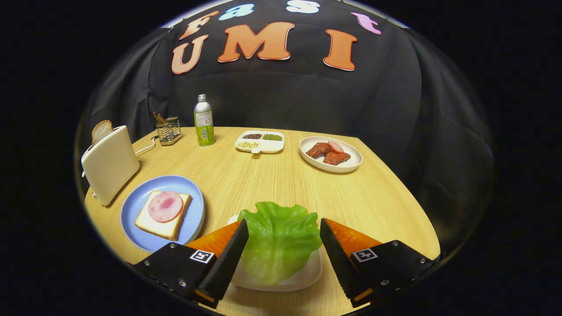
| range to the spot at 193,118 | 27.6 inches. |
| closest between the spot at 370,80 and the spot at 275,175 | The spot at 275,175. |
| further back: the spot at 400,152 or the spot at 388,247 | The spot at 400,152. |
